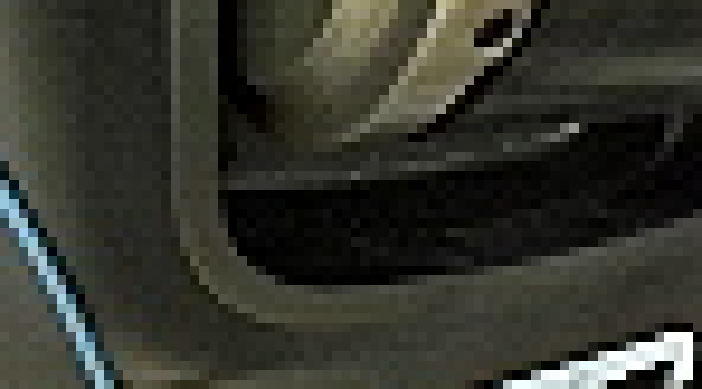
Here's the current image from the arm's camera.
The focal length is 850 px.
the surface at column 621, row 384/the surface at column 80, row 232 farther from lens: The surface at column 621, row 384.
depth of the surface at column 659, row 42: 162 mm.
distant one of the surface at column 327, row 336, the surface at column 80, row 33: The surface at column 327, row 336.
